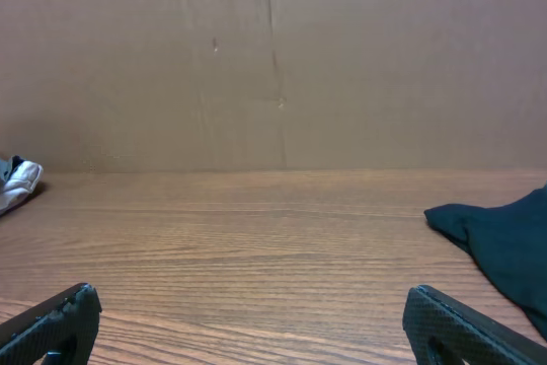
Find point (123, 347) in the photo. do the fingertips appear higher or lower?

higher

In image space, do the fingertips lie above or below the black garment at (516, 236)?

below

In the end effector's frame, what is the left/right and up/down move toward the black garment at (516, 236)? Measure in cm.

28.4 cm to the right; 12.9 cm down

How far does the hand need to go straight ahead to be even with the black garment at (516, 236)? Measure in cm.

around 22.5 cm

